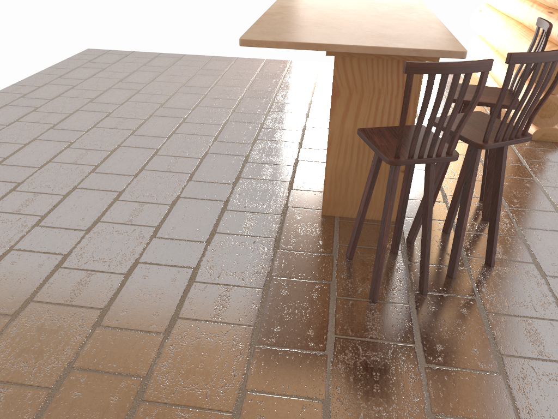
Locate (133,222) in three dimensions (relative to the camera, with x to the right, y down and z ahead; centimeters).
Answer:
(-100, 9, 332)

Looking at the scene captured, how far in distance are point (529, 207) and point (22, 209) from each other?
146 inches

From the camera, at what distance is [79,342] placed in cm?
238

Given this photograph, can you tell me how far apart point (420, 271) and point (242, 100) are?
3.53 metres

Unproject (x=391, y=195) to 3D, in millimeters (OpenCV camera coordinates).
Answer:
(570, -70, 2448)

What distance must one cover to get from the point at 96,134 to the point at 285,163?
6.19 ft

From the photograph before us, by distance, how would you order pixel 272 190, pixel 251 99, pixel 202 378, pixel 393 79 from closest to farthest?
pixel 202 378 < pixel 393 79 < pixel 272 190 < pixel 251 99

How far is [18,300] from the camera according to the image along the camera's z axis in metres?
2.62

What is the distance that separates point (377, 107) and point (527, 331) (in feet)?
5.01

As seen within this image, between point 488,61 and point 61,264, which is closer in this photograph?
point 488,61

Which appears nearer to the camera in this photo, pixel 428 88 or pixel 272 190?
pixel 428 88

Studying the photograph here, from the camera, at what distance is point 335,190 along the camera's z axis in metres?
3.36

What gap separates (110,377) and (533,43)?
3168 millimetres

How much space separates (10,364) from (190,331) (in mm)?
833

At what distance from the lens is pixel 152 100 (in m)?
5.55

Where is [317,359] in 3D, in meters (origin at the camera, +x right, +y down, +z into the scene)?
(0.19, 0.72, 2.32)

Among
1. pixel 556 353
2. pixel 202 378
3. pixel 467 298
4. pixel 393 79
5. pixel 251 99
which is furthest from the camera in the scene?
pixel 251 99

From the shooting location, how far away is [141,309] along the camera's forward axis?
2.59 m

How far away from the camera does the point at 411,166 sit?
2.65 m

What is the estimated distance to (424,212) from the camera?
2570mm

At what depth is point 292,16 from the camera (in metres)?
3.25

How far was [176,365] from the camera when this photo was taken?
2.27 m

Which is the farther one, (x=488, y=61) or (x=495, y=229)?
(x=495, y=229)
